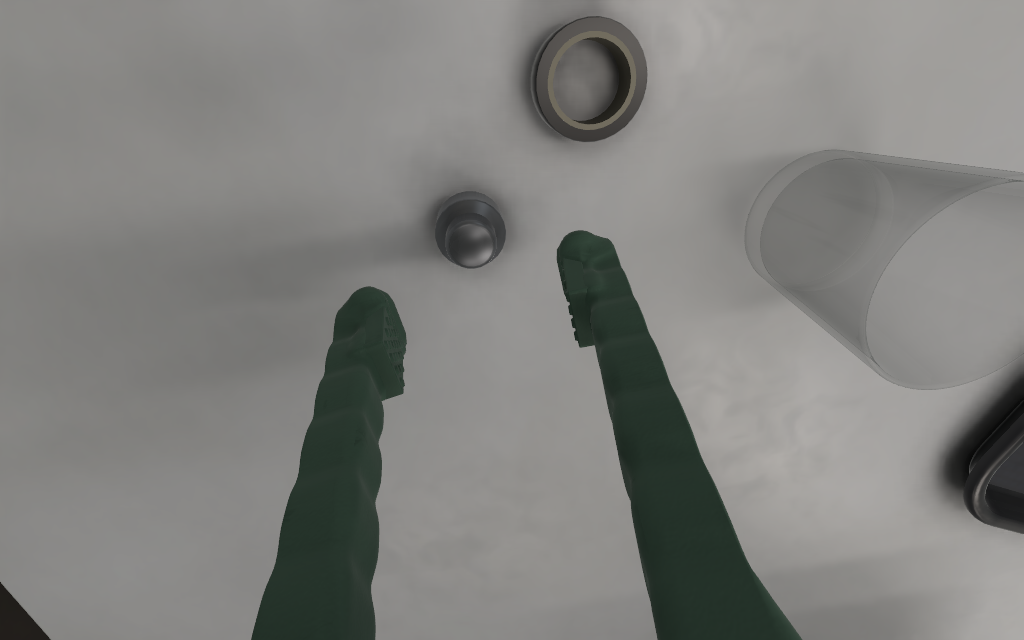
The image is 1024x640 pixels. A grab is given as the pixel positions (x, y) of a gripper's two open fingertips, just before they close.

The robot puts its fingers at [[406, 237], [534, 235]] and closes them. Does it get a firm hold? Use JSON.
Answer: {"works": true}

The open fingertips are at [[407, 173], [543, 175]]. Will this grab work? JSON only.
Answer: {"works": false, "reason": "slips"}

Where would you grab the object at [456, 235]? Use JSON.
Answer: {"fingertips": [[413, 224], [527, 222]]}

